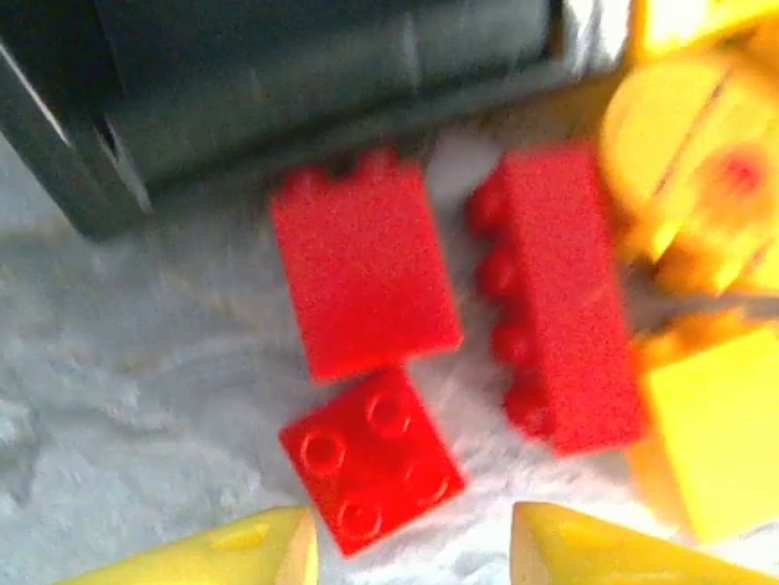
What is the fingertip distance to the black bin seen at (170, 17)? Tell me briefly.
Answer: Something like 143 mm.
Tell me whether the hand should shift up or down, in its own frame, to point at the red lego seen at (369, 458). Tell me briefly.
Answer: Move down.
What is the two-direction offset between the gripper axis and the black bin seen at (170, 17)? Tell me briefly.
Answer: The gripper should go 61 mm left and 55 mm up.
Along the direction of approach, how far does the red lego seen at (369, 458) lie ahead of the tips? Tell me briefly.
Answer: Close to 54 mm.
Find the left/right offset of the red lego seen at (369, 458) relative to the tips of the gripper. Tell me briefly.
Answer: Approximately 9 mm left.
